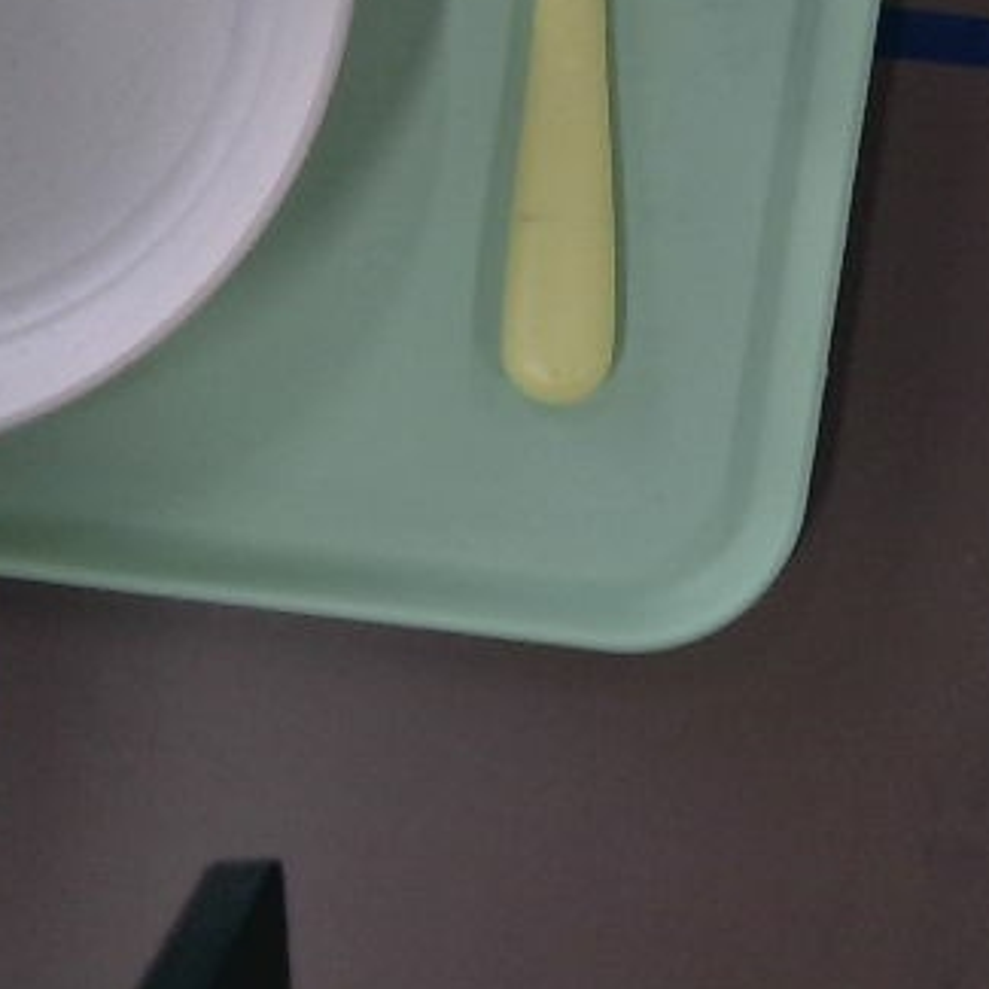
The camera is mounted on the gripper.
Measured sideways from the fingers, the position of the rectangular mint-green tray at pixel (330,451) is seven centimetres left.
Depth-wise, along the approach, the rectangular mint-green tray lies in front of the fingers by thirteen centimetres.
